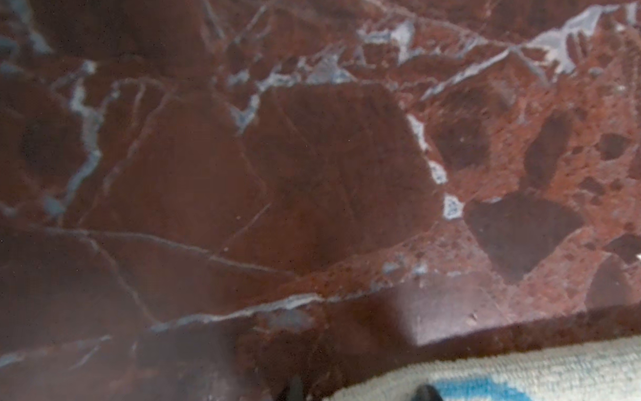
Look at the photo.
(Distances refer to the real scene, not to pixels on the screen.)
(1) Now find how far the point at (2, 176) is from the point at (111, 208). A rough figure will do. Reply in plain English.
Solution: Approximately 2 cm.
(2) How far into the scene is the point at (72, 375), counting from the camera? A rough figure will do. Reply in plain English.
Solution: 10 cm.
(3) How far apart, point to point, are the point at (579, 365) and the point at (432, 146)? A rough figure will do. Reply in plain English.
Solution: Just about 7 cm.
